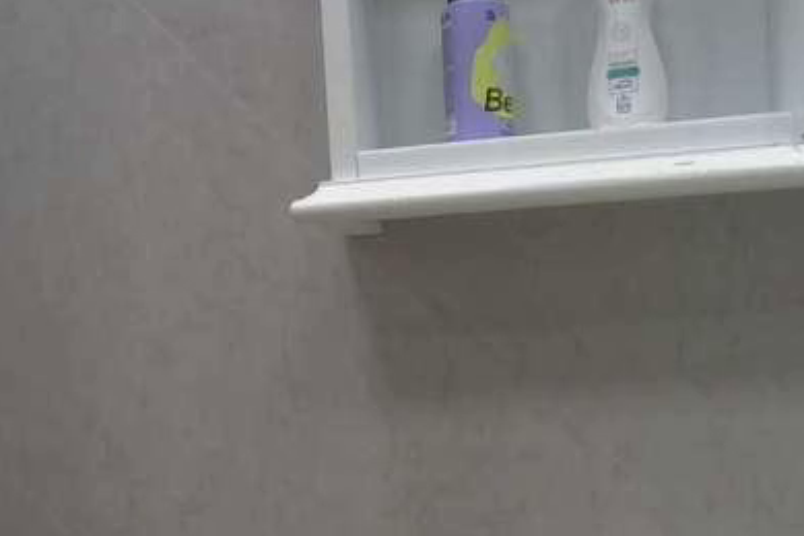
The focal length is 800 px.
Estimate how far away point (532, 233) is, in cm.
55.8
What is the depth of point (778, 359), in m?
0.537
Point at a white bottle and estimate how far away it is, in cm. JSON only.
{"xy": [627, 87], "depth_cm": 48.0}
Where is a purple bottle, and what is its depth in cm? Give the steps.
Location: (475, 44)
Edges: (444, 47), (512, 43)
Size in the image = √((512 − 444)² + (47 − 43)²) = 68 px
True size ≈ 4.2 cm
Distance = focal length × true size / size in the image = 800 × 4.2 / 68 = 49.4 cm
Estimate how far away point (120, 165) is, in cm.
60.6
